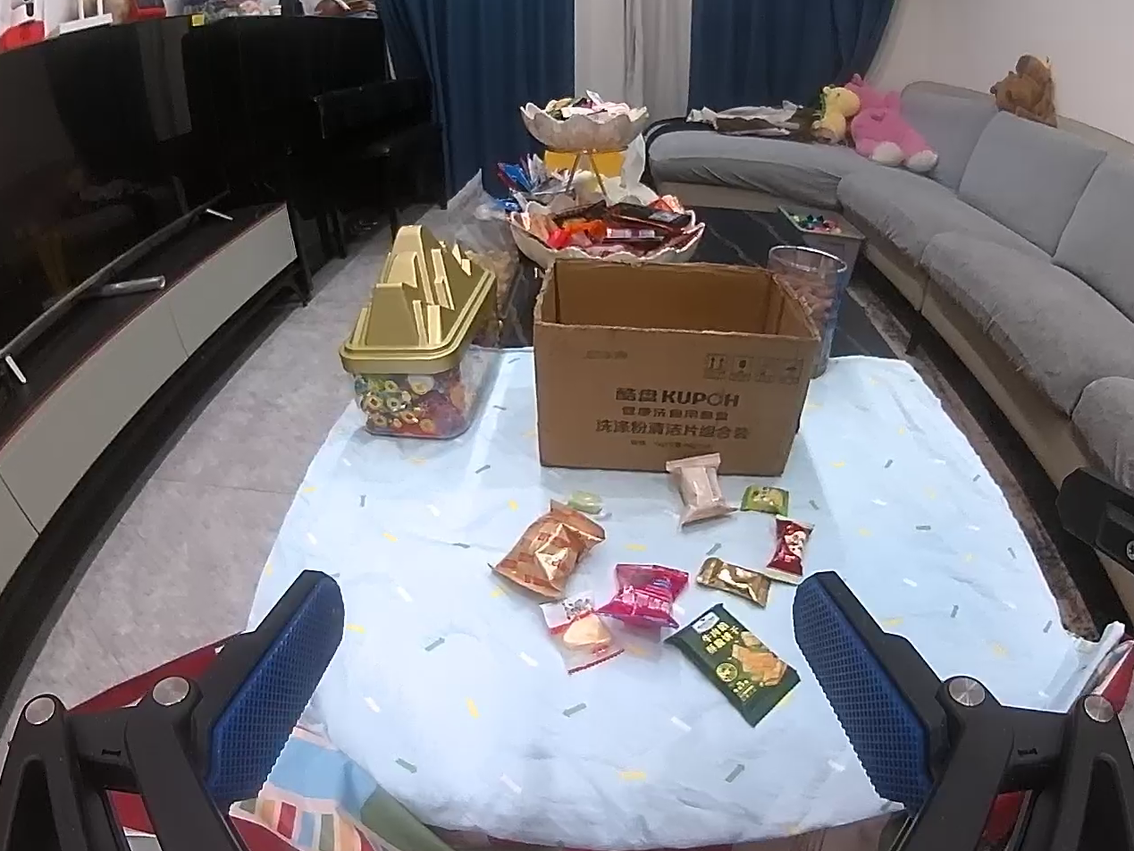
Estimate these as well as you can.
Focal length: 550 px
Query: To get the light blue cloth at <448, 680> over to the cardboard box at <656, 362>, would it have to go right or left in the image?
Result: right
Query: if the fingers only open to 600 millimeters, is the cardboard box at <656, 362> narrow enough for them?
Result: yes
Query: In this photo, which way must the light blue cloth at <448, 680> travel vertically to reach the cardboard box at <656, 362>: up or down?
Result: up
